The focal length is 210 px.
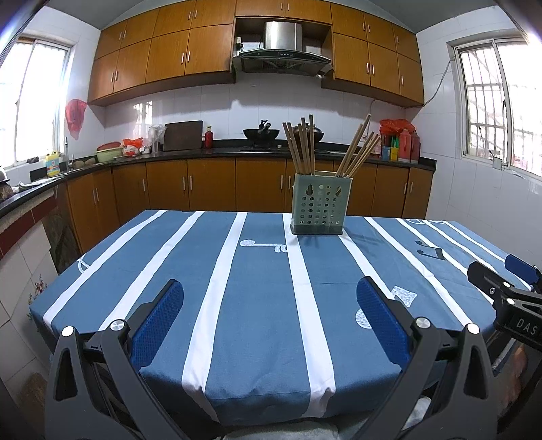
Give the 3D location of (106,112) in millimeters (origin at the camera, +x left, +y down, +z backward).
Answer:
(2011, -1316, -1715)

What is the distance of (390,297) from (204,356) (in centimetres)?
28.4

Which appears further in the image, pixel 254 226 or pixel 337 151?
pixel 337 151

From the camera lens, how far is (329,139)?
6.752ft

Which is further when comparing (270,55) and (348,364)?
(270,55)

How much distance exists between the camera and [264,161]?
1.55 meters

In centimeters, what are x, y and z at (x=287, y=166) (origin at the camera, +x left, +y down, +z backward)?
(-12.8, -41.0, -157.3)

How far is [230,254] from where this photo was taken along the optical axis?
1.319 ft

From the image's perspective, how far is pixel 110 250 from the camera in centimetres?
36.5

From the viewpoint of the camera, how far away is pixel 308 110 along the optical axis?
6.365ft

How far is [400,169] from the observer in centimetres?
162.9

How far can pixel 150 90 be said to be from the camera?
5.341ft

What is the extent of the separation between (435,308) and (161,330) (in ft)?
1.22

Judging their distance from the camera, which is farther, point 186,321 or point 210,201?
point 210,201

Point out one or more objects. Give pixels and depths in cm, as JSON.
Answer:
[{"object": "green perforated utensil holder", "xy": [319, 203], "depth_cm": 47.7}, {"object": "dark counter", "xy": [210, 154], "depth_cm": 149.8}]

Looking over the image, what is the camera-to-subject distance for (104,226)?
137.6 centimetres

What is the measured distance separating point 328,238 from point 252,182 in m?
1.19

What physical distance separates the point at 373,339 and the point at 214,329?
0.656ft
